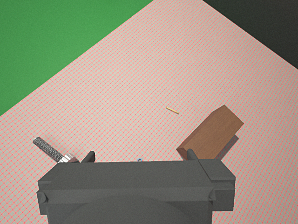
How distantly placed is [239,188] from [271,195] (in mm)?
75

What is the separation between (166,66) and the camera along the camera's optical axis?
1.356 feet

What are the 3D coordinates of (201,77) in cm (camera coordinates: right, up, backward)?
(13.9, 9.0, -41.5)

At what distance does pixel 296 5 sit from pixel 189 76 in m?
0.415

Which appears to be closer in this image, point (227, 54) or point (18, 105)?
point (18, 105)

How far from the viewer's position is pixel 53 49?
49.13 inches

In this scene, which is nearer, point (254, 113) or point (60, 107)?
point (60, 107)

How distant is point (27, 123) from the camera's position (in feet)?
1.096

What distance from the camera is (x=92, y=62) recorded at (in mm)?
394

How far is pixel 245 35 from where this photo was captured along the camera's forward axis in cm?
47.7

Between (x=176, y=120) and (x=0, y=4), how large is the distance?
6.120 ft

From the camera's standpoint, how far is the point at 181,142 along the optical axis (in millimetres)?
358

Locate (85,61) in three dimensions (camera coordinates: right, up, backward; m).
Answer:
(-0.159, 0.126, -0.392)

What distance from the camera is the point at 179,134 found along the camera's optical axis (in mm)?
363

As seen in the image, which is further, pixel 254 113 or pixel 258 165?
pixel 254 113

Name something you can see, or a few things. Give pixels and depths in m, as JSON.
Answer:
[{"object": "block", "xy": [212, 134], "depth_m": 0.315}, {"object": "bolt", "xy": [53, 151], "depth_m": 0.301}]

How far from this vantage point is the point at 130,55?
0.412 metres

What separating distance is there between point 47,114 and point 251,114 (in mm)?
487
